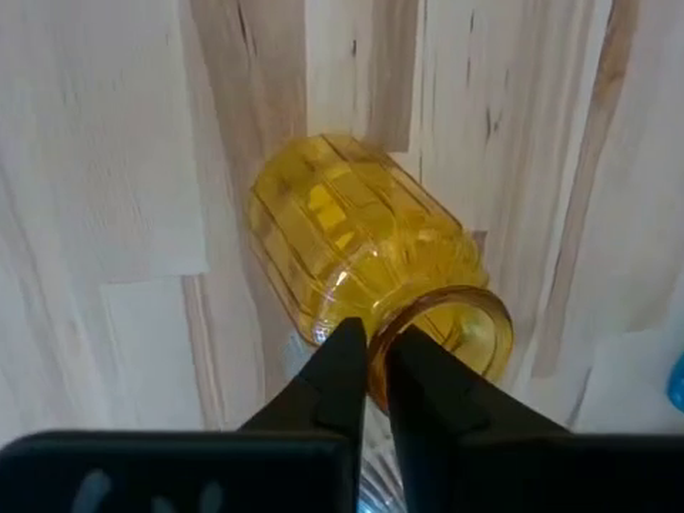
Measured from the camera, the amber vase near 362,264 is 4.4 inches away.
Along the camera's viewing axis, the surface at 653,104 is 8.6 inches out.
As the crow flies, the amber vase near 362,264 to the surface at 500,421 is 2.2 inches.
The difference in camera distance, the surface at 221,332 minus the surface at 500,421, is 5.9 inches.
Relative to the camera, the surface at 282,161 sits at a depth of 6.9 inches.
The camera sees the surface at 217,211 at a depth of 7.4 inches.
